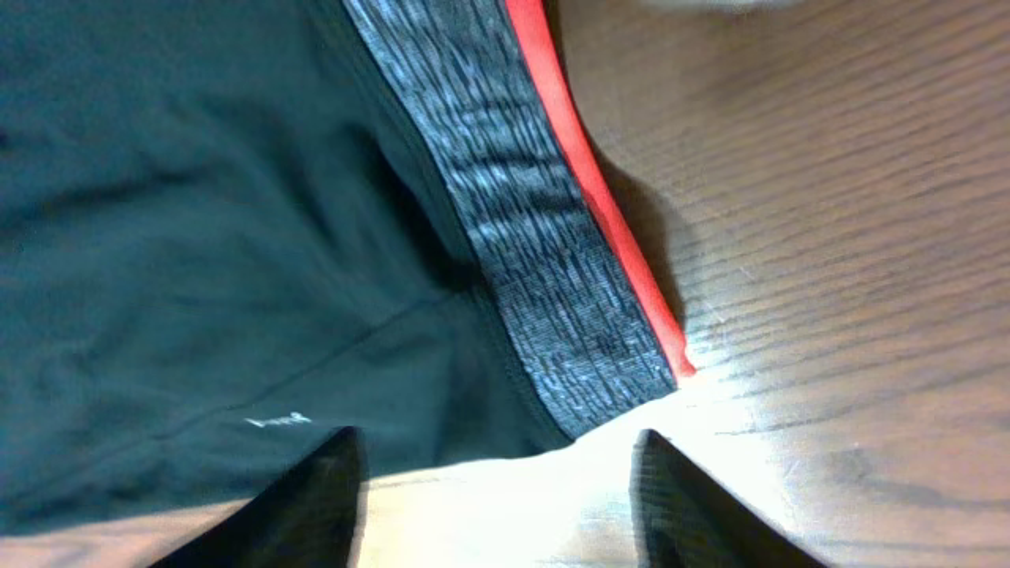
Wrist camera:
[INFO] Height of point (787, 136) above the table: 0 mm
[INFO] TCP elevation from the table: 89 mm
